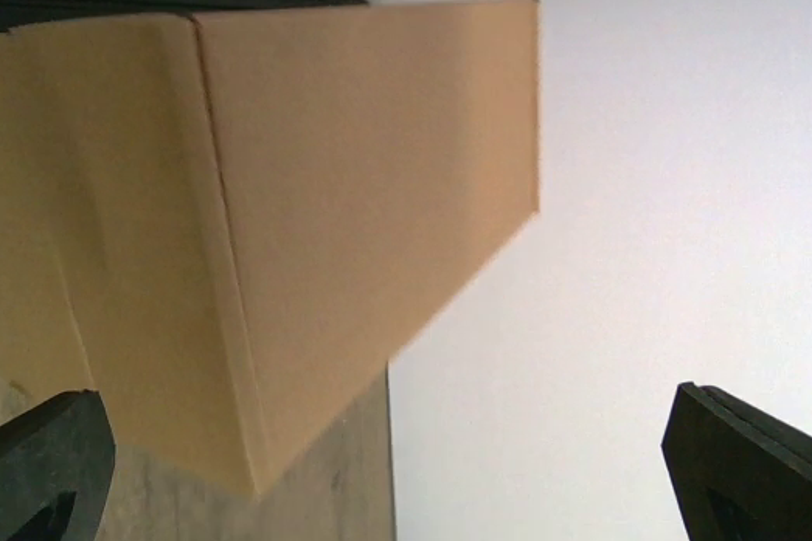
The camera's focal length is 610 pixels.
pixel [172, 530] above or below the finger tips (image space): Below.
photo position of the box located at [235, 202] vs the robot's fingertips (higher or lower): Higher.
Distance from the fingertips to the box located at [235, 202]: 46 mm.
